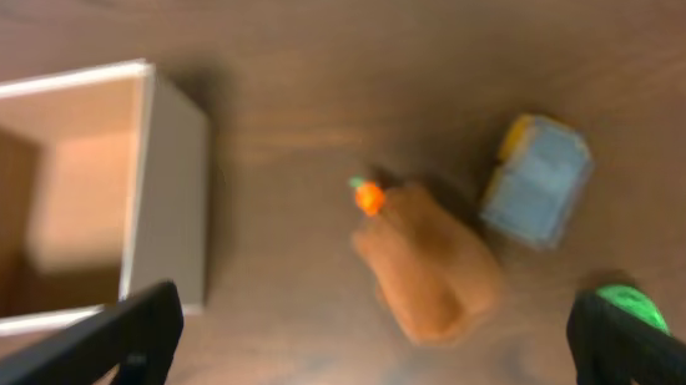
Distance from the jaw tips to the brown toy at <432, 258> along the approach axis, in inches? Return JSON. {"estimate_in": 5.7}
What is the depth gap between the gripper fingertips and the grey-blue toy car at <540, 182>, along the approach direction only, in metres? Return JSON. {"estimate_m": 0.179}
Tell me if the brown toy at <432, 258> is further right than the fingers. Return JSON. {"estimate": true}
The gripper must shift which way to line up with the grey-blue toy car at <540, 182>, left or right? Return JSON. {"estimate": "right"}
